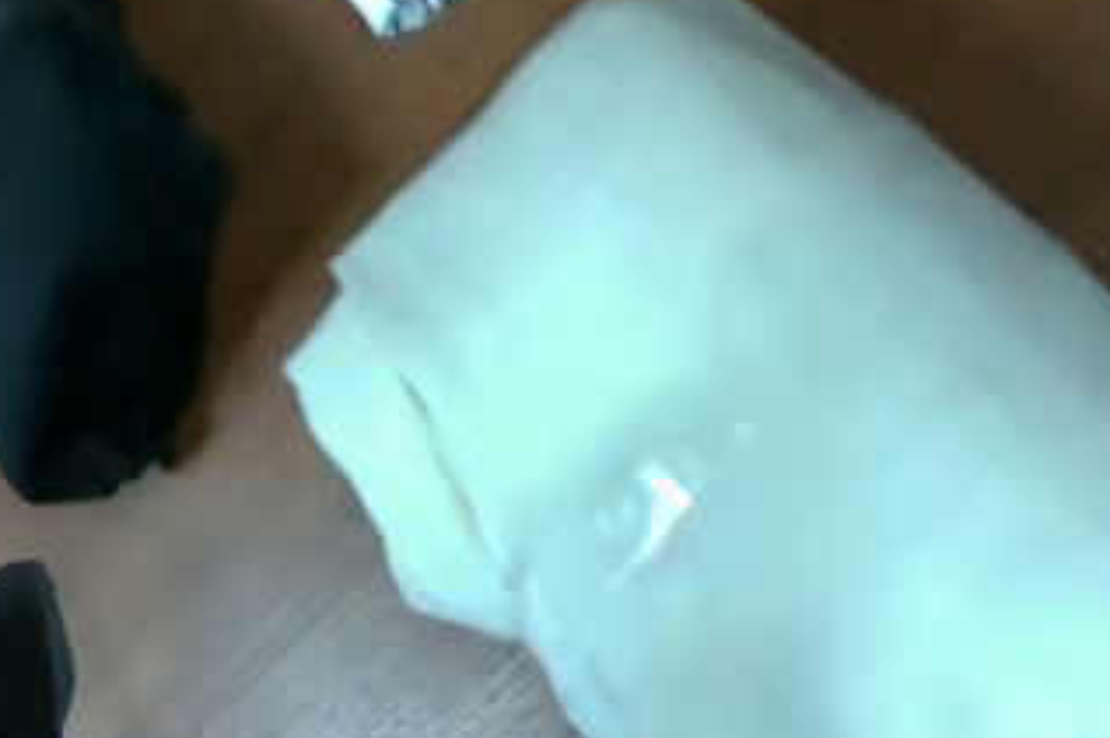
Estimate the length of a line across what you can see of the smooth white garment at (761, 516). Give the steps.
True size ≈ 13.6 cm
Endpoints: (569, 716), (1038, 230)
Size in pixels = sqrt((1038 - 569)^2 + (716 - 230)^2) = 675 px
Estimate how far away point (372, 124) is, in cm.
34.1
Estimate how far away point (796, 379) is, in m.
0.21
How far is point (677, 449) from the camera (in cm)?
21.4
